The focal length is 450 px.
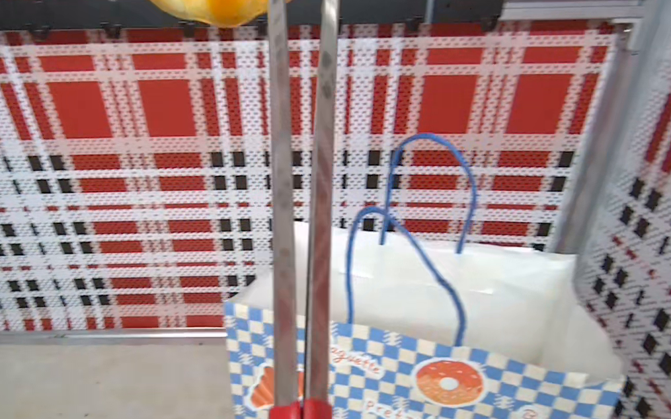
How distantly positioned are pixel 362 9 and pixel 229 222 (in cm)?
33.0

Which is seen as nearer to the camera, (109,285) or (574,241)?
(574,241)

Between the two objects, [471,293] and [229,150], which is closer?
[471,293]

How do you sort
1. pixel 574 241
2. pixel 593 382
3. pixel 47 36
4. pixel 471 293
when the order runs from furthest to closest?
1. pixel 574 241
2. pixel 47 36
3. pixel 471 293
4. pixel 593 382

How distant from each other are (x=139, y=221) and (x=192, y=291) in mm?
142

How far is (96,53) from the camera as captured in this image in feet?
1.782

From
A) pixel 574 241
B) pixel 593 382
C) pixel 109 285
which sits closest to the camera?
pixel 593 382

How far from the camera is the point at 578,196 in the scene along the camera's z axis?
640 millimetres

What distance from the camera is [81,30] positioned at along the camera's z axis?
49.2 centimetres

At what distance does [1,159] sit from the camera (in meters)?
0.594

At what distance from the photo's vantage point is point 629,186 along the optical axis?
58.8 cm

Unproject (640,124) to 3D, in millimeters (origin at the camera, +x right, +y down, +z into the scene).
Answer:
(358, -89, 573)

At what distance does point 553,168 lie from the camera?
641 mm

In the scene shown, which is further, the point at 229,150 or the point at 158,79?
the point at 229,150

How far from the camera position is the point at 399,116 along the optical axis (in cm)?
60.6

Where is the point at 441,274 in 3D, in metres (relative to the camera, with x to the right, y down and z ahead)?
(0.101, 0.061, 0.436)

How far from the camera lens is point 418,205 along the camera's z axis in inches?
26.24

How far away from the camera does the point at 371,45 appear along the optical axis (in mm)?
564

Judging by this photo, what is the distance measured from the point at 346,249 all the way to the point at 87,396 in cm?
44.4

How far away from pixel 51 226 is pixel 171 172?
21.6cm

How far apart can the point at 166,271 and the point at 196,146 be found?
0.707 ft

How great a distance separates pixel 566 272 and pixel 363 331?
204 millimetres

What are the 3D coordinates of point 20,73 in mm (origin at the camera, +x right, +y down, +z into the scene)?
(-396, -158, 545)
